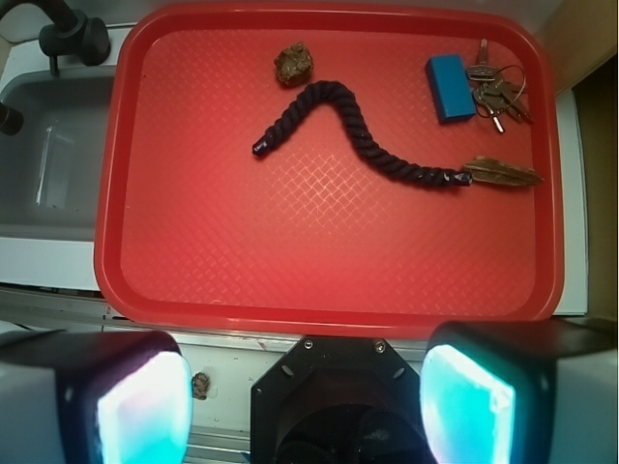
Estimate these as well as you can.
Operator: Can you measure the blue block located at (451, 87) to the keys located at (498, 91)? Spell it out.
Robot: Five centimetres.
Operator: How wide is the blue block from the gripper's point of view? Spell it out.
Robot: Three centimetres.
